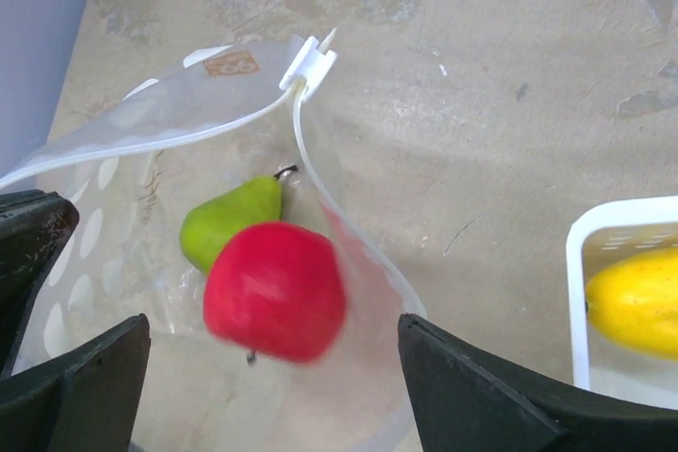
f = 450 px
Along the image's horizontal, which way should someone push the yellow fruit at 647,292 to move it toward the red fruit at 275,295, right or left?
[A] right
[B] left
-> [B]
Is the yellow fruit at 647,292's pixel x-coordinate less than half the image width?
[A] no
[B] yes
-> [A]
